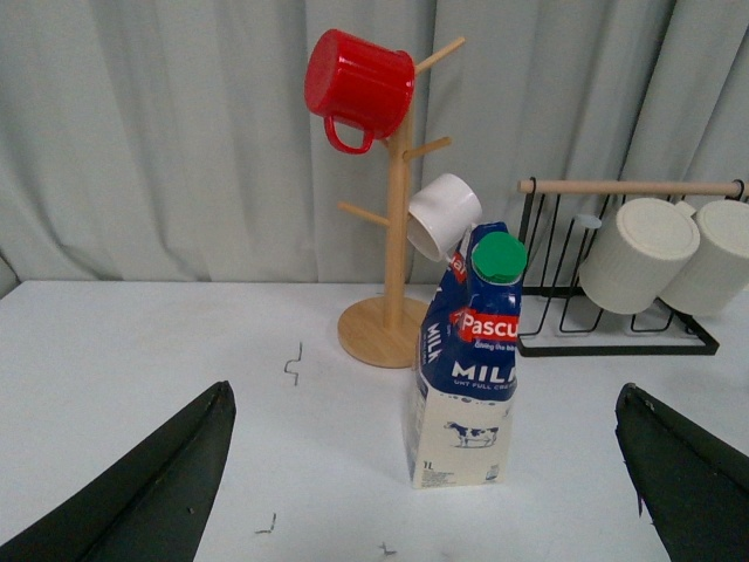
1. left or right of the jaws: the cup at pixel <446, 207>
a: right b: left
a
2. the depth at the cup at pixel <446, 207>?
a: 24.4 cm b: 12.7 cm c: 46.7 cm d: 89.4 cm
c
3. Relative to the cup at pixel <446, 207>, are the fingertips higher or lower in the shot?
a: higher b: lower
b
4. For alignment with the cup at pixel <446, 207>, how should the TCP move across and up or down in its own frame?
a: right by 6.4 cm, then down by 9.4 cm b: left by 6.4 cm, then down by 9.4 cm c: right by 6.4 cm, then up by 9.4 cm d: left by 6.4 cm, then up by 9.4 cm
a
